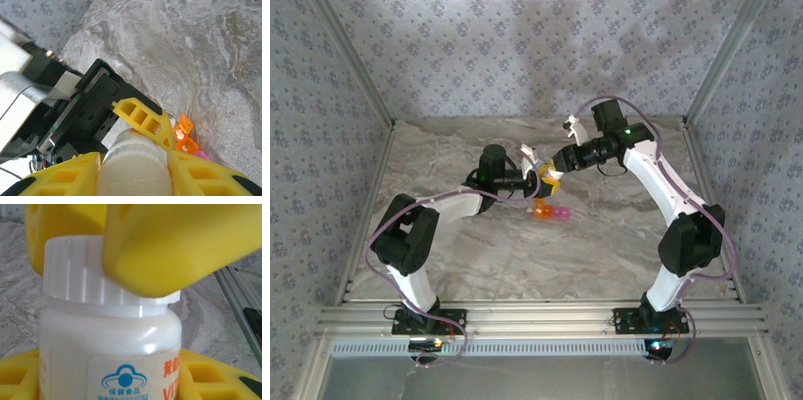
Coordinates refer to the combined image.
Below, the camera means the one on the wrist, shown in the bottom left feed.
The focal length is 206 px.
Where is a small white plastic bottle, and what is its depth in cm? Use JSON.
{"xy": [109, 345], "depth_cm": 4.7}
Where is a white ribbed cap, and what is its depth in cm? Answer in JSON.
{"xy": [78, 281], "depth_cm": 4.8}
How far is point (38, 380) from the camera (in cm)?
6.1
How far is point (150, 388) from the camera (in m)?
0.049
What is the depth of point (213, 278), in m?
0.574
